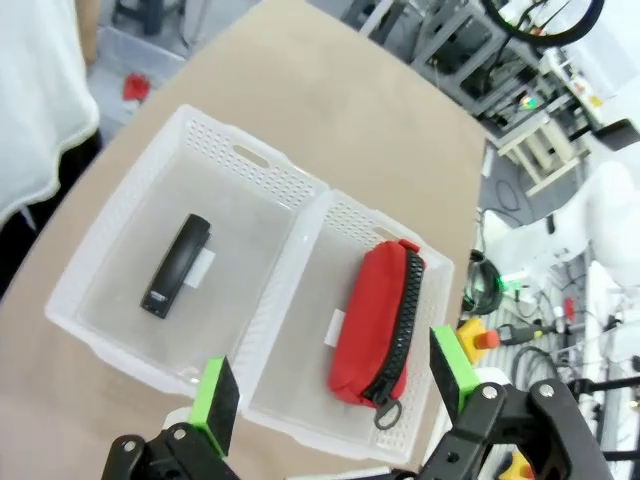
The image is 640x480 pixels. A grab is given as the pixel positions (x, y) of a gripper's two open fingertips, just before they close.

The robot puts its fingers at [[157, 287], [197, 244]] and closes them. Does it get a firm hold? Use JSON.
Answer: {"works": false, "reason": "too_narrow"}

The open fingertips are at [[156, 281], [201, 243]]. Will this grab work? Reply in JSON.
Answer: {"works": false, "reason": "too_narrow"}

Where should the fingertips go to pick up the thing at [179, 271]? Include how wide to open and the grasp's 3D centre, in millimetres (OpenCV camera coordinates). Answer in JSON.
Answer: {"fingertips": [[155, 258], [195, 280]], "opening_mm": 54, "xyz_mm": [-166, 28, 395]}

